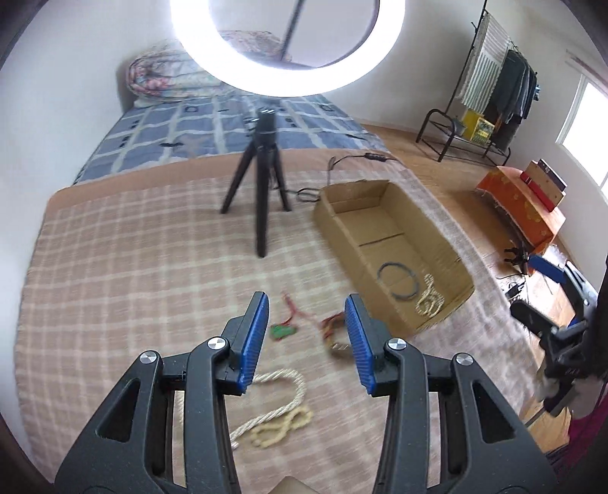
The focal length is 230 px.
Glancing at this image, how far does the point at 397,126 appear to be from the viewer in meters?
1.874

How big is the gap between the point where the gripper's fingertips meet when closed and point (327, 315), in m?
0.180

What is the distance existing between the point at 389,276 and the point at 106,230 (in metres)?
0.490

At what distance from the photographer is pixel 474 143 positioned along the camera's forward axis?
1654 mm

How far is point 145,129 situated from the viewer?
59.4 cm

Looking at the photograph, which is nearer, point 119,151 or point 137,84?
point 119,151

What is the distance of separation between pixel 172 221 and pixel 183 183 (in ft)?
0.346

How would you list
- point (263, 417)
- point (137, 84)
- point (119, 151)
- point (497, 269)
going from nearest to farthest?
point (263, 417)
point (119, 151)
point (137, 84)
point (497, 269)

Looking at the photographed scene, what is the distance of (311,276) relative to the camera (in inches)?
13.09

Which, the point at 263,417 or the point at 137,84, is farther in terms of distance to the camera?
the point at 137,84

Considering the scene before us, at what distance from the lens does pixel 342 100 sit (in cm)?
156.0

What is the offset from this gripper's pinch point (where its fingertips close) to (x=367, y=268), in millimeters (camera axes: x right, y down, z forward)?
(77, -1, 148)

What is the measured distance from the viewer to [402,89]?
157.2 centimetres

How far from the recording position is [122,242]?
0.981ft

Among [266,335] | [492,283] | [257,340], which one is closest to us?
[257,340]

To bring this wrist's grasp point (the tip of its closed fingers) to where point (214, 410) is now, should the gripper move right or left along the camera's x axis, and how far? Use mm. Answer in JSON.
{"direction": "left", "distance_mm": 24}

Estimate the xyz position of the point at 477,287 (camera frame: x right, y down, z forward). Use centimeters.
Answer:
(34.7, 9.5, 37.4)

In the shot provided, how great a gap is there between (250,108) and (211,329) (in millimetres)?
827

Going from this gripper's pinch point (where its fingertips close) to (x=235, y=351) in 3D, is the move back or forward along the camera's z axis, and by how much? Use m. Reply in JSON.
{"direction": "back", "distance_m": 0.057}

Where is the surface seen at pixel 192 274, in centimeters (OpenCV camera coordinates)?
(-15.7, 4.8, 29.6)

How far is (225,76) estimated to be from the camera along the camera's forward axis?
0.185m

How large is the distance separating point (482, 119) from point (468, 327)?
2.149 metres

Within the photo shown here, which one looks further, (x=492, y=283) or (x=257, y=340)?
(x=492, y=283)

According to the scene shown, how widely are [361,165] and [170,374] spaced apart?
596 mm

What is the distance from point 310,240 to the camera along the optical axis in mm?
376

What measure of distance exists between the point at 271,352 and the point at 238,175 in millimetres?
245

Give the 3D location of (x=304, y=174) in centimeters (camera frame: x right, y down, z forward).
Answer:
(-0.2, -14.3, 49.5)
